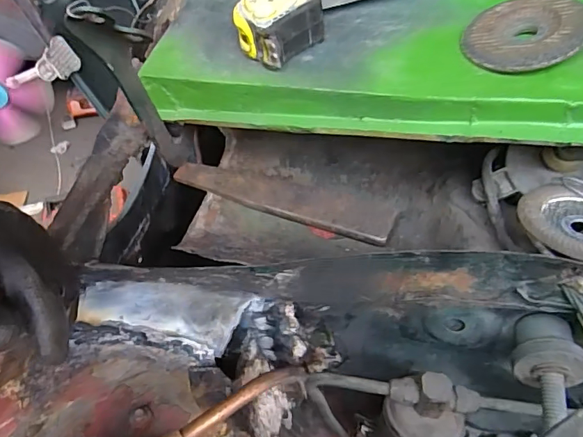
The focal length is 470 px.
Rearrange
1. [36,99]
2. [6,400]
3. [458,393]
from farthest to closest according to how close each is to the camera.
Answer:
[36,99], [458,393], [6,400]

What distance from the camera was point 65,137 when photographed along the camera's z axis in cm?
217.2

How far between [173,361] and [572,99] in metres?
0.319

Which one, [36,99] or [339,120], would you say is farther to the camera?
[36,99]

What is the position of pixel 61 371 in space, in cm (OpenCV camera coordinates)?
(-15.8, 10.5, 30.8)

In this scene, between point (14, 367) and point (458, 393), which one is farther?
point (458, 393)

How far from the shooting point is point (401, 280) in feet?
1.071

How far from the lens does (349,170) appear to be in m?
0.503

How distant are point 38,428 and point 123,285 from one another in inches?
5.06

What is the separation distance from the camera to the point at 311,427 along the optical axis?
0.501 metres

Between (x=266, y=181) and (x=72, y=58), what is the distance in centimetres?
127.0

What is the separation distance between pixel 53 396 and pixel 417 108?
1.045 ft

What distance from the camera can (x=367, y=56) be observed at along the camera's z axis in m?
0.375

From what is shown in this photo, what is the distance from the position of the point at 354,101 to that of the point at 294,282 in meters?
0.143

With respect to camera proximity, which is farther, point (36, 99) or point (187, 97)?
point (36, 99)

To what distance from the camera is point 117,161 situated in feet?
1.295

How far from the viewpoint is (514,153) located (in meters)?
0.401

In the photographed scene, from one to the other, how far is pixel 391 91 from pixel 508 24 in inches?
4.06

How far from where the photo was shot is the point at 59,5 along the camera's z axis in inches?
57.24

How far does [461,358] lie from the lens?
1.346ft

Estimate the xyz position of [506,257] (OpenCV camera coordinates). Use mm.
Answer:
(131, 24, 298)

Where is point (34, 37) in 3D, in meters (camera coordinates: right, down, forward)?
(-0.954, -0.670, 1.682)

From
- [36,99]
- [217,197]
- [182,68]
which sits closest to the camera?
[182,68]
